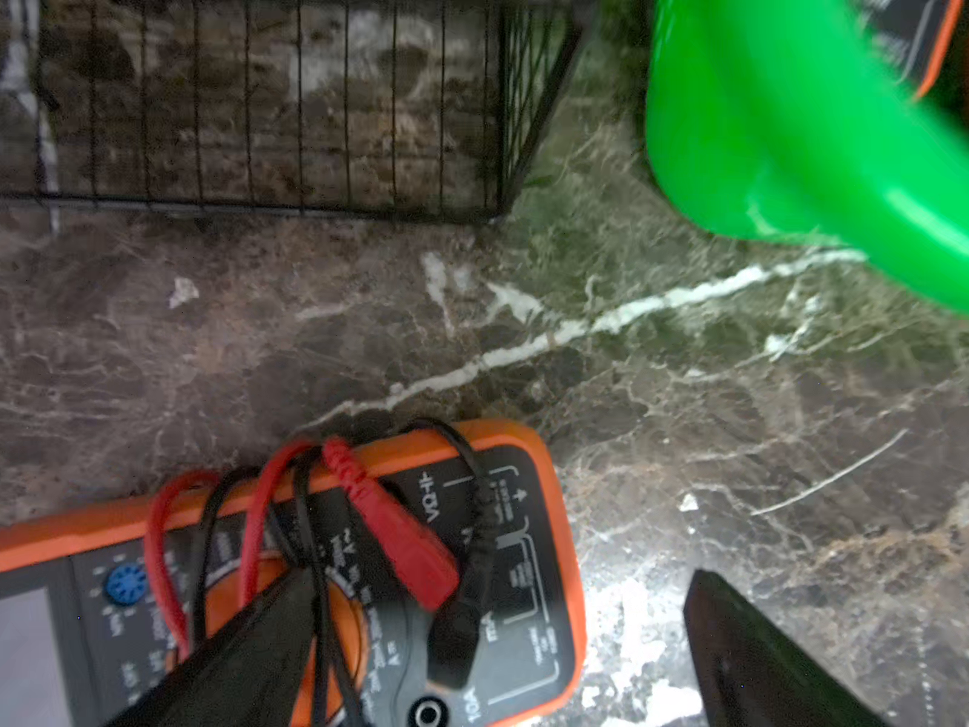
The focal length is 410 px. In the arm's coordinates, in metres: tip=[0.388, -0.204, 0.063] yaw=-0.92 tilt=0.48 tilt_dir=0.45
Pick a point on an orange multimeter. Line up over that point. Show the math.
Orange multimeter: at (51, 637)
Going straight down, the gripper lands at: (495, 567)
Offset right in the image ≈ -0.107 m
Offset up in the image ≈ -0.010 m
Image right, in the arm's axes = (cos(yaw), sin(yaw)) = (cos(-0.92), sin(-0.92)) = (0.606, -0.796)
Image up, in the arm's axes = (-sin(yaw), cos(yaw)) = (0.796, 0.606)
Move = offset right * image right + offset up * image up = -0.107 * (0.606, -0.796) + (-0.010) * (0.796, 0.606) = (-0.073, 0.079) m
Target = tip + move = (0.388, -0.204) + (-0.073, 0.079) = (0.315, -0.125) m
Distance to move = sqrt((-0.073)^2 + 0.079^2) = 0.108 m
Already lined up (within 0.02 m)? 0.108 >= 0.02, so no
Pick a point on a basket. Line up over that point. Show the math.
Basket: at (289, 107)
Going straight down, the gripper lands at: (495, 567)
Offset right in the image ≈ -0.065 m
Offset up in the image ≈ 0.131 m
Image right, in the arm's axes = (cos(yaw), sin(yaw)) = (cos(-0.92), sin(-0.92)) = (0.606, -0.796)
Image up, in the arm's axes = (-sin(yaw), cos(yaw)) = (0.796, 0.606)
Move = offset right * image right + offset up * image up = -0.065 * (0.606, -0.796) + 0.131 * (0.796, 0.606) = (0.065, 0.131) m
Target = tip + move = (0.388, -0.204) + (0.065, 0.131) = (0.453, -0.073) m
Distance to move = sqrt(0.065^2 + 0.131^2) = 0.146 m
Already lined up (within 0.02 m)? 0.146 >= 0.02, so no
